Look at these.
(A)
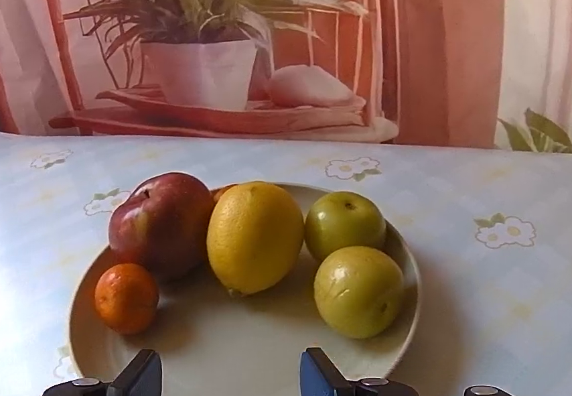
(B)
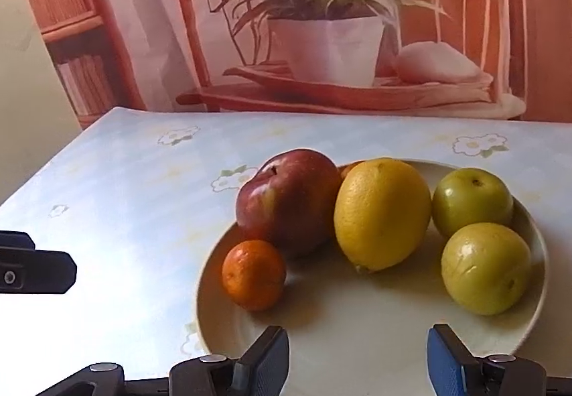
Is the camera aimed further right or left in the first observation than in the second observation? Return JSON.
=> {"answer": "right"}
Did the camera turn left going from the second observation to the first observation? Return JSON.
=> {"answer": "no"}
